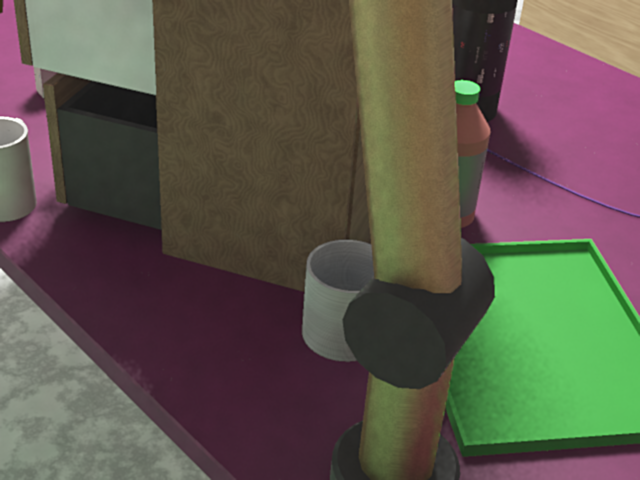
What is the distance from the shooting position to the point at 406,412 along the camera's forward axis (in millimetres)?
711

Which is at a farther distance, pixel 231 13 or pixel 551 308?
pixel 551 308

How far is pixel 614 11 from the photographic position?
226.2 cm

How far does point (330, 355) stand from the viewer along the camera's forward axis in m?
0.922

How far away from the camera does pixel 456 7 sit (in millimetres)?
1227

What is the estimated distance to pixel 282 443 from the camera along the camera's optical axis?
837 mm

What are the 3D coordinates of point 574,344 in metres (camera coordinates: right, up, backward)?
(0.247, -0.101, -0.957)

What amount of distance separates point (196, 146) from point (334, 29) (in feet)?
0.642

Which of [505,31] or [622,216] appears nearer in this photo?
[622,216]

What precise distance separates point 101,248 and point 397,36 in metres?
0.566

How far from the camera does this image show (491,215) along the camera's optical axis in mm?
1134

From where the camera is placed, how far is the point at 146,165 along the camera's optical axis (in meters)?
1.009

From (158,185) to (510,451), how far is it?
0.442 meters

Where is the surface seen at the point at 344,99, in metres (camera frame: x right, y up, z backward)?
(0.021, 0.123, -0.863)

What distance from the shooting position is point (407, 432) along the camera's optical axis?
2.371ft

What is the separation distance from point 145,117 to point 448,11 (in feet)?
2.249

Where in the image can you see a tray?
[548,355]

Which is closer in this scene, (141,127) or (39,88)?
(141,127)
